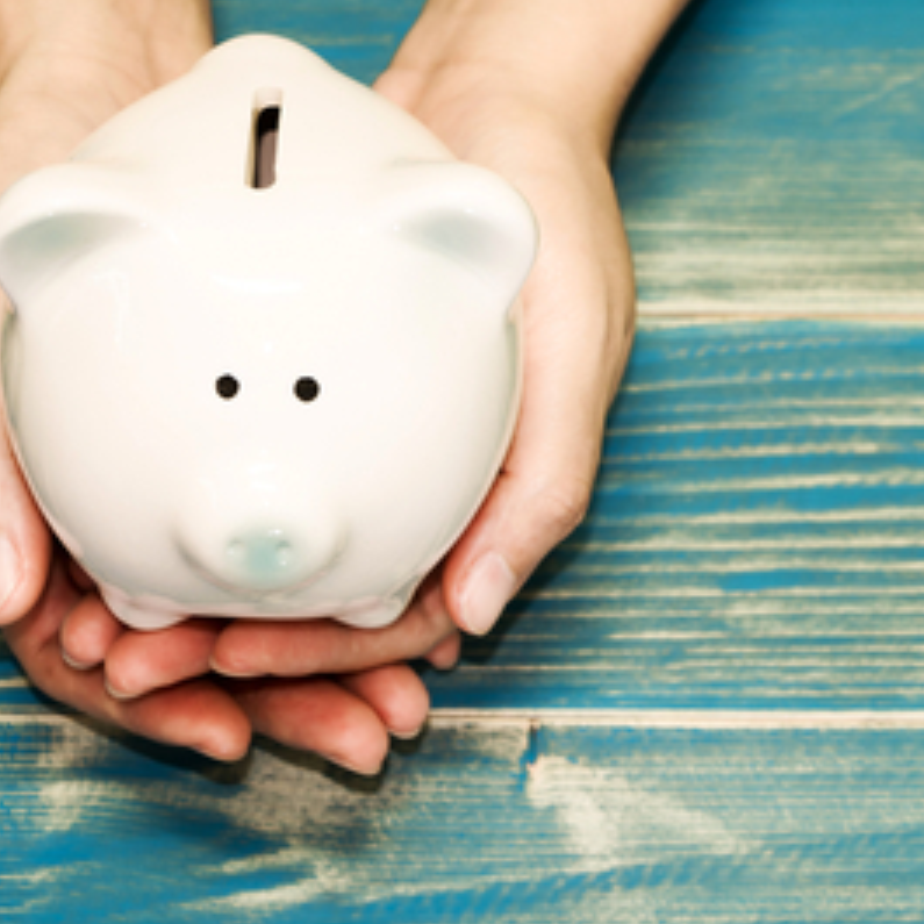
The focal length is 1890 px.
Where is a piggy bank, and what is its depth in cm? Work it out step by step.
Pixel: (263, 343)
Edge pixels: (242, 615), (284, 43)
Apparent span = sqrt((284 - 242)**2 + (615 - 43)**2) = 574 px
Physical span ~ 10.5 cm
Distance = focal length * physical span / apparent span = 1890 * 10.5 / 574 = 34.6 cm
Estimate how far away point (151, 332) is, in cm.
34.1
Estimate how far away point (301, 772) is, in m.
0.47
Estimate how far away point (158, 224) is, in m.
0.34
